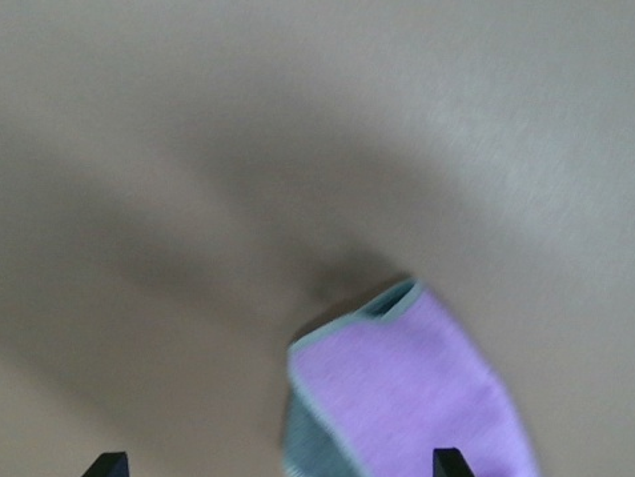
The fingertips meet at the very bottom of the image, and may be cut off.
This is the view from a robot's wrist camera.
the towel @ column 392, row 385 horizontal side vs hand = right
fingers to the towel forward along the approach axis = 11.1 centimetres
